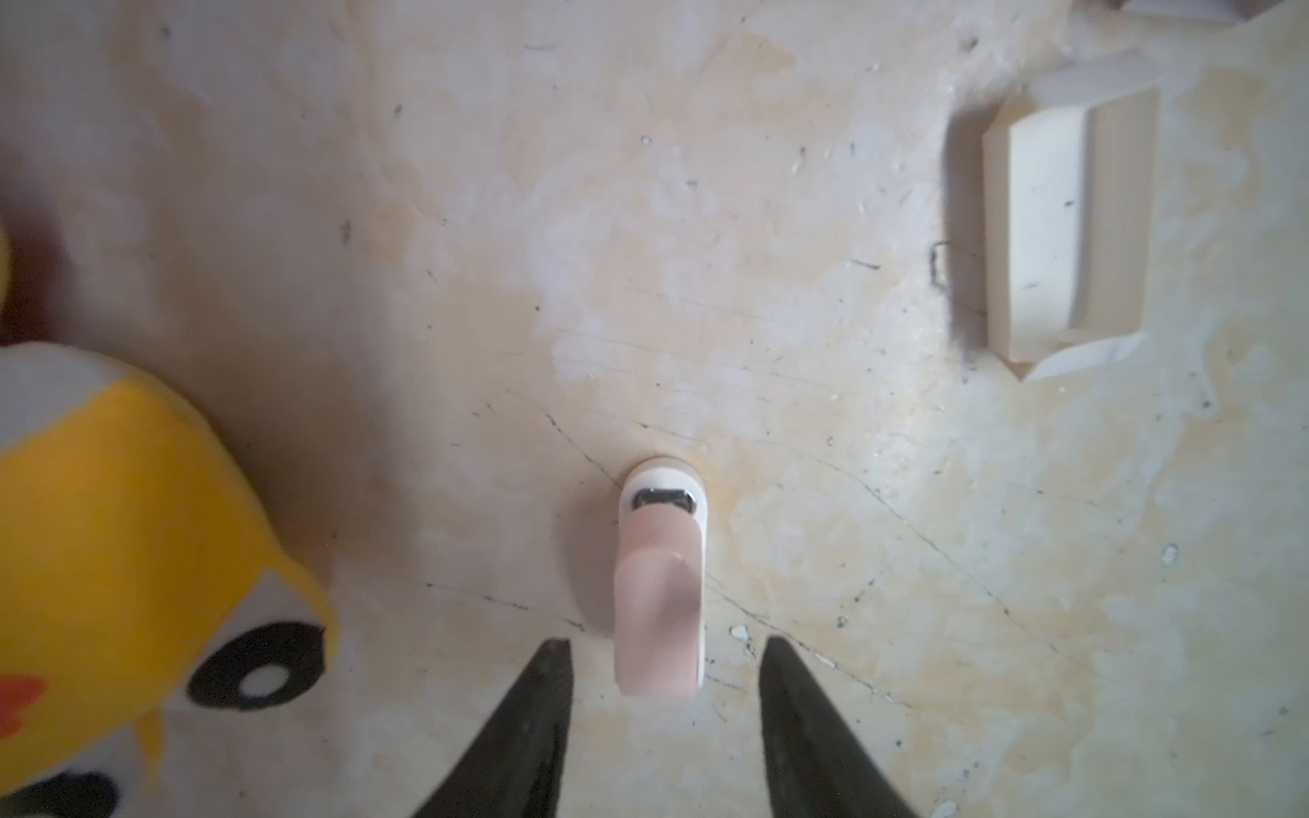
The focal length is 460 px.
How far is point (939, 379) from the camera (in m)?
0.137
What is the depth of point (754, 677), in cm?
17.0
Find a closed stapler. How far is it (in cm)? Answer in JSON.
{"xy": [660, 588], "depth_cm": 11.2}
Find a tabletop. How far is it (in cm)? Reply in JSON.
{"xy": [849, 530], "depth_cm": 15.2}
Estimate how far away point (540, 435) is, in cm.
14.5
